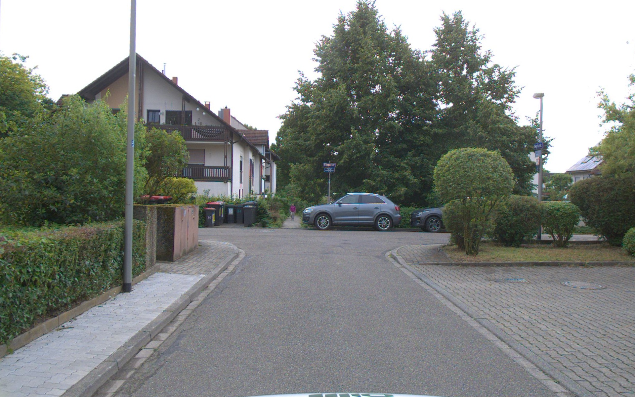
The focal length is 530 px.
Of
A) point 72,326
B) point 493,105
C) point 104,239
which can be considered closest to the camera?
point 72,326

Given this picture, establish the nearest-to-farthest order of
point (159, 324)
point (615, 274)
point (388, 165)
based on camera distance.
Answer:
1. point (159, 324)
2. point (615, 274)
3. point (388, 165)

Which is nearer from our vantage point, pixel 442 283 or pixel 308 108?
pixel 442 283

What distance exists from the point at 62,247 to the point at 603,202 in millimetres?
14745

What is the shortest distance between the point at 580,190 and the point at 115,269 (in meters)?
13.9

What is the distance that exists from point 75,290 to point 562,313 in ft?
20.6

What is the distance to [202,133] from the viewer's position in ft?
128

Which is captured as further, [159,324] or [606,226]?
[606,226]

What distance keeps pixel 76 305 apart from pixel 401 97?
25.9m

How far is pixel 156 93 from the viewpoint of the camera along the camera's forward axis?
132 feet

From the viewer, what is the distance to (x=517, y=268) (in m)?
11.9

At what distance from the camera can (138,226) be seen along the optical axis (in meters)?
8.32

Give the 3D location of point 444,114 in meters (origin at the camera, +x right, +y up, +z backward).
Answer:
(6.63, 4.18, -29.11)

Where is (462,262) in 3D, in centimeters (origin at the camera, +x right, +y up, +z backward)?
(319, -147, -1215)

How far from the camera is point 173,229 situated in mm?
11009

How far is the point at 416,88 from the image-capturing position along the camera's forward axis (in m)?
27.6

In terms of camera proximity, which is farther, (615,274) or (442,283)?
(615,274)

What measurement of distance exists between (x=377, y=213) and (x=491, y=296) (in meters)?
14.3

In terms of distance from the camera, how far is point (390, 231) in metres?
22.6

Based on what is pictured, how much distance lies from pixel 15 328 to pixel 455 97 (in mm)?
25239

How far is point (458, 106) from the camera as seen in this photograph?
27.2m

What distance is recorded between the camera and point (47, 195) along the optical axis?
752 cm

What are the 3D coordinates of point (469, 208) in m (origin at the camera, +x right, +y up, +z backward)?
(3.40, -0.30, -12.33)
